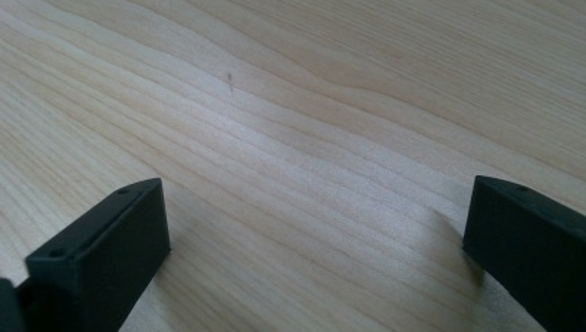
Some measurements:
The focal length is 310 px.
What's the spatial distance between point x=512, y=36 and point x=385, y=94? Report lengths in centimetres. -> 6.9 cm
how far point x=361, y=141 from point x=333, y=59
Report lengths in centimetres. -> 4.1 cm
What's the as-the-crow-flies distance from point x=105, y=187 to point x=510, y=51? Report lengths in centimetres. -> 17.0 cm
From this vantage point, how far off is point x=512, y=36? Report lengths in centimetres. -> 13.9 cm
Work out how far point x=361, y=141 is from the camera's viewpoint. Report lengths in centimetres. -> 11.4 cm
Is point x=105, y=187 or point x=510, y=51 the nearer one? -> Point x=105, y=187
What's the camera's distance to point x=385, y=94? Report lengths in centimetres. -> 12.3 cm
